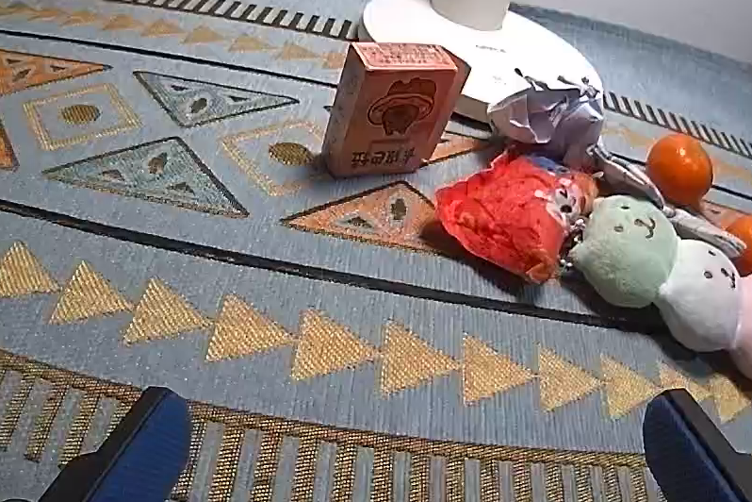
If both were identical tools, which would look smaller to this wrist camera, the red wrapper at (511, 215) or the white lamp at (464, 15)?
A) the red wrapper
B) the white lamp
B
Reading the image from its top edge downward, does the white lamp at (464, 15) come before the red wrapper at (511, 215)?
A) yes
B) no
A
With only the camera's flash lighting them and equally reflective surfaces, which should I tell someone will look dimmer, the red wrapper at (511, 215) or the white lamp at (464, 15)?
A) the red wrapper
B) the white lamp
B
